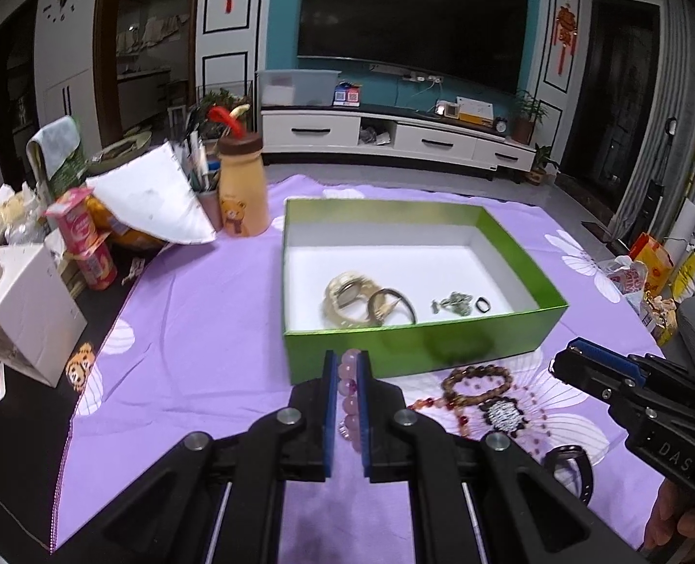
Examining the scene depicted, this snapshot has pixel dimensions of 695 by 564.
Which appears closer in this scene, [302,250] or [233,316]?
[233,316]

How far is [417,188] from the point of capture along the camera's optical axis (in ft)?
5.561

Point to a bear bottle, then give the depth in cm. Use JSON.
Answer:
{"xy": [242, 189], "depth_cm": 36.0}

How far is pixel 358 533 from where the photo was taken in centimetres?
15.4

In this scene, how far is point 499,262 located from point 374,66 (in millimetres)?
1949

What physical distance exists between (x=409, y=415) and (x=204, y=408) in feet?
0.670

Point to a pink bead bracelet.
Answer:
[349, 398]

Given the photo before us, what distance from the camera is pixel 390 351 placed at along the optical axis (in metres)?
0.228

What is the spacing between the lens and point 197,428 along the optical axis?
0.653 ft

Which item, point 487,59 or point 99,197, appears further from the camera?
point 487,59

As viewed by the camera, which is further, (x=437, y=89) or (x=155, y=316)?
(x=437, y=89)

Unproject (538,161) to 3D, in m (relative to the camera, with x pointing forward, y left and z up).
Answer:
(2.094, -1.690, 1.066)

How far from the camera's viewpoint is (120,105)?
181.8 centimetres

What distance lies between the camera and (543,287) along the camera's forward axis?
27.9cm

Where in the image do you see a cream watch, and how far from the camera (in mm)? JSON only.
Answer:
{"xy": [348, 293], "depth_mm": 305}

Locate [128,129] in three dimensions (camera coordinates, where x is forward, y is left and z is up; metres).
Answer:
(2.099, 2.193, 1.535)

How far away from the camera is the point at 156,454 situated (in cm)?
17.3

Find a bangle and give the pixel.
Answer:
(390, 305)

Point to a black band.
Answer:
[571, 463]

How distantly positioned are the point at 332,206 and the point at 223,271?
15.6 cm

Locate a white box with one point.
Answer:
[25,310]

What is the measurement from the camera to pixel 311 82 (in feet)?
4.795
